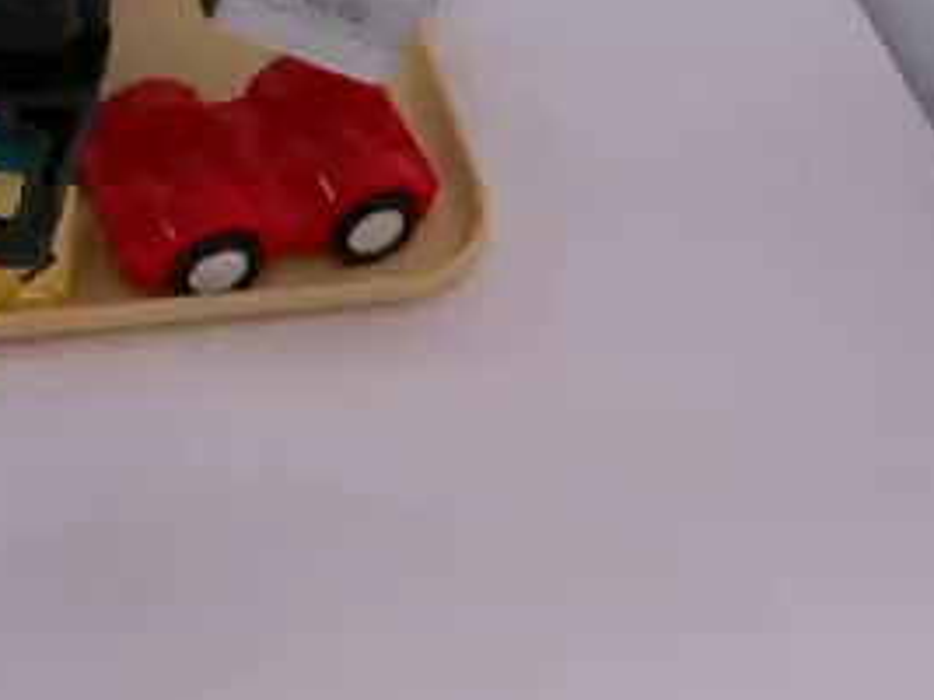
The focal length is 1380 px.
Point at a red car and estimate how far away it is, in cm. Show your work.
Position in the image: (208, 190)
Opposite edges: (92, 205), (414, 142)
Size in the image = √((414 - 92)² + (205 - 142)²) = 328 px
Actual size ≈ 9.2 cm
Distance from the camera = focal length × actual size / size in the image = 1380 × 9.2 / 328 = 38.7 cm
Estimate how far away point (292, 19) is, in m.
0.260
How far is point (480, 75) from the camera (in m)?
0.451
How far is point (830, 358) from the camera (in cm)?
41.3
